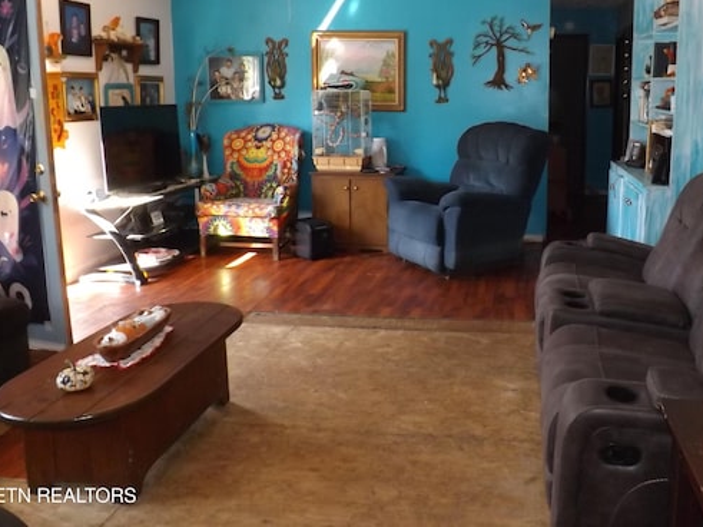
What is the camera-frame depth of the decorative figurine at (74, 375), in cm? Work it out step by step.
Edges: (55, 377), (94, 377)
Physical size across the line of sight ≈ 12.4 cm
Apparent size = 94 - 55 = 39 px
Focal length ≈ 680 px
Distance = focal length · physical size / apparent size = 680 · 12.4 / 39 = 216.2 cm
